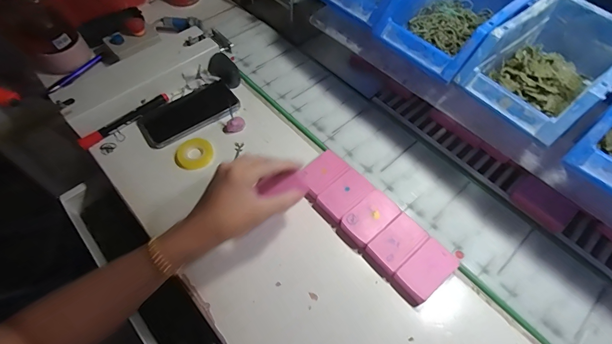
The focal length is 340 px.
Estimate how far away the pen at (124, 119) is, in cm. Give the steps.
Edges: (80, 146), (168, 97)
True span parallel to the image plane ≈ 15.5 cm
Apparent span = √((168 − 80)² + (146 − 97)²) = 101 px
Depth = focal length × true span / apparent span = 340 × 15.5 / 101 = 52.2 cm
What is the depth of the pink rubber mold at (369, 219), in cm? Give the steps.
Edges: (346, 241), (390, 199)
True span parallel to the image plane ≈ 7.8 cm
Apparent span = √((390 − 346)² + (241 − 199)²) = 61 px
Depth = focal length × true span / apparent span = 340 × 7.8 / 61 = 43.5 cm
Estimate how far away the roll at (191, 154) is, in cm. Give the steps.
Edges: (175, 154), (213, 154)
True span parallel to the image plane ≈ 5.8 cm
Apparent span = 213 − 175 = 38 px
Depth = focal length × true span / apparent span = 340 × 5.8 / 38 = 51.9 cm
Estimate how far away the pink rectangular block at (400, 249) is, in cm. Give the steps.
Edges: (416, 223), (373, 267)
True span parallel to the image plane ≈ 7.7 cm
Apparent span = √((416 − 373)² + (267 − 223)²) = 62 px
Depth = focal length × true span / apparent span = 340 × 7.7 / 62 = 42.2 cm
